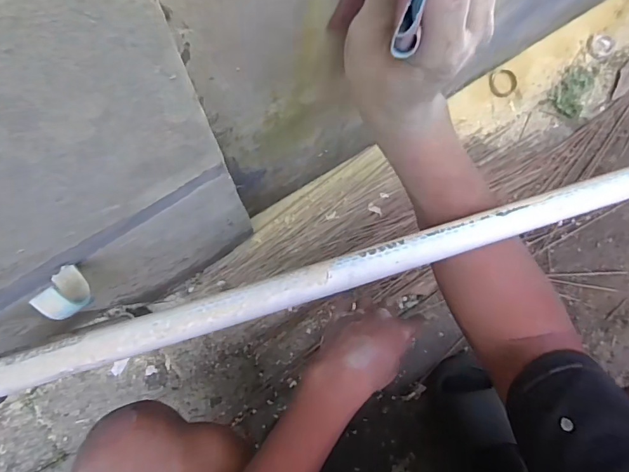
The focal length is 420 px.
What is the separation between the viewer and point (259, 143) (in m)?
0.37

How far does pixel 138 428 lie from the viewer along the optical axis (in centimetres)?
37.0

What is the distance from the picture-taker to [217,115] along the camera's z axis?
0.27 meters

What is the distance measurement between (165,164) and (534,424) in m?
0.29

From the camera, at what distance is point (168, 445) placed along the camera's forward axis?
36.9 cm

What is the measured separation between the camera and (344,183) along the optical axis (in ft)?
2.32

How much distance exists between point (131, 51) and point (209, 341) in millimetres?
606

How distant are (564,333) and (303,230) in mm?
430

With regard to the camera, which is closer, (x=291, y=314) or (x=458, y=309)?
(x=458, y=309)

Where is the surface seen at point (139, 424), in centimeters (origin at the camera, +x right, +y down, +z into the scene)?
(-15.6, 16.8, 37.3)

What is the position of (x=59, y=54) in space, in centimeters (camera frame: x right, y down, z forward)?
(-6.9, -4.9, 11.2)

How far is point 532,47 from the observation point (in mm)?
767

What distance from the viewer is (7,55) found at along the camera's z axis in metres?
0.10

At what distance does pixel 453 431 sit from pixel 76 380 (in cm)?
59.7

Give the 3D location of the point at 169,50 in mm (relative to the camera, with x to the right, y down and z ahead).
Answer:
(-48, -62, 139)

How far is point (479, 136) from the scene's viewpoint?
76.9cm

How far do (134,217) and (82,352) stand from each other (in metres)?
0.09

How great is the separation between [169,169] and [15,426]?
0.63 m

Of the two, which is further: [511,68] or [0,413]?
[511,68]

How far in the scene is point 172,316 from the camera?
0.25m

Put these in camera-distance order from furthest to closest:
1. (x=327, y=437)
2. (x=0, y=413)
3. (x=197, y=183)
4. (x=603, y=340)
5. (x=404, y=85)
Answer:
(x=603, y=340) → (x=0, y=413) → (x=327, y=437) → (x=197, y=183) → (x=404, y=85)

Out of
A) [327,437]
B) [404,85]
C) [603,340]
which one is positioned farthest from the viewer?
[603,340]

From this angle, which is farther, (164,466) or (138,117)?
(164,466)
